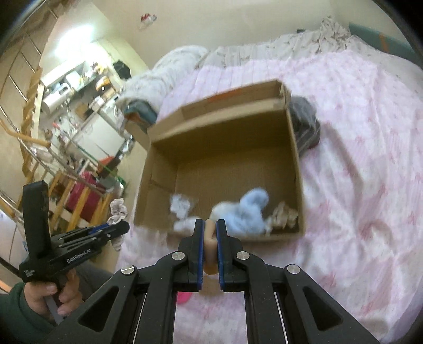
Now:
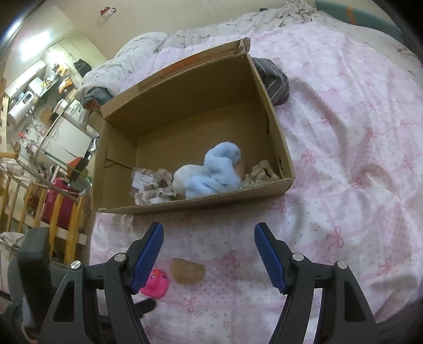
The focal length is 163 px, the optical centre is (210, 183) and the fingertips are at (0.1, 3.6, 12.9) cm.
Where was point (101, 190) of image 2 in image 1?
[145, 208]
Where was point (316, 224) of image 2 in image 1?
[318, 266]
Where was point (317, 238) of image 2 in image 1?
[316, 277]
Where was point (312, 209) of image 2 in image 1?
[318, 253]
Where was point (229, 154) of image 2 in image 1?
[259, 201]
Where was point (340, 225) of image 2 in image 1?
[337, 270]
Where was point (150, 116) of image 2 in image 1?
[194, 148]
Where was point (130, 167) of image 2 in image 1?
[169, 190]
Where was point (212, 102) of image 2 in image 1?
[250, 144]
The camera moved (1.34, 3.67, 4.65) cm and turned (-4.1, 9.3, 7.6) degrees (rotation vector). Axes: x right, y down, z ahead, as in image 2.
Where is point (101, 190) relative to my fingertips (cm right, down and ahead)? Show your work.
In image 1: (145, 208)
Lens distortion: too large to triangulate
Depth by eye ≈ 23.2 cm
Right of the camera ≈ -18.4 cm
Down from the camera ≈ 1.2 cm
From the fingertips = (right, down, depth) - fingertips = (-18.4, 1.2, 23.2) - (0.1, 3.6, 12.9) = (-18.5, -2.4, 10.3) cm
Is that point where the fingertips would close? no
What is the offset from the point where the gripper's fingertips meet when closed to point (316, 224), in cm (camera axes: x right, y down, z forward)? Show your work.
In image 1: (318, 266)
Lens distortion: too large to triangulate
Depth by eye ≈ 14.8 cm
Right of the camera ≈ 11.8 cm
Down from the camera ≈ 4.5 cm
From the fingertips = (right, down, depth) - fingertips = (11.8, 4.5, 14.8) - (0.1, 3.6, 12.9) = (11.7, 0.9, 1.9) cm
Is that point where the fingertips would close? no
